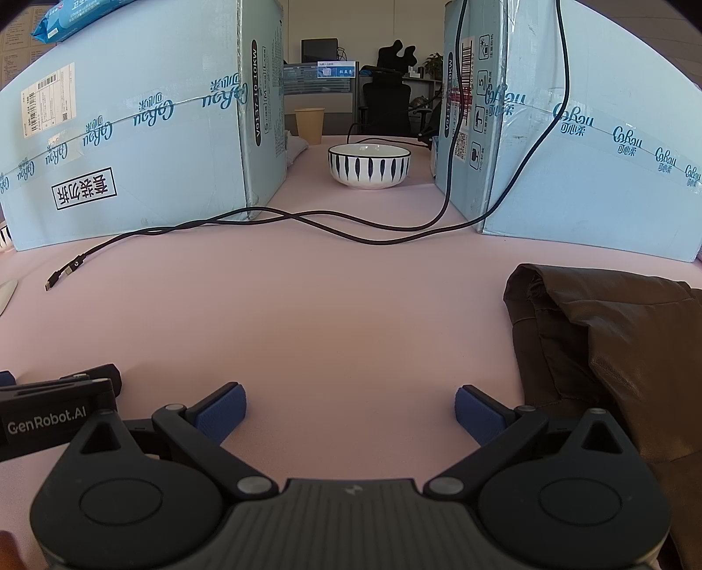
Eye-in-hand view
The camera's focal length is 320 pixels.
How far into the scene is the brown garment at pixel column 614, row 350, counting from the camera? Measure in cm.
Looks like 13.0 cm.

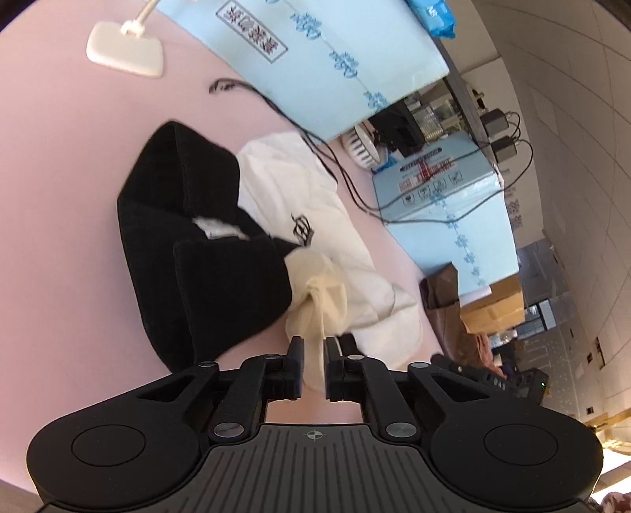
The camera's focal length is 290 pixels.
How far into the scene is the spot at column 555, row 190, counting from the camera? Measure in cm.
Looks like 363.4 cm.

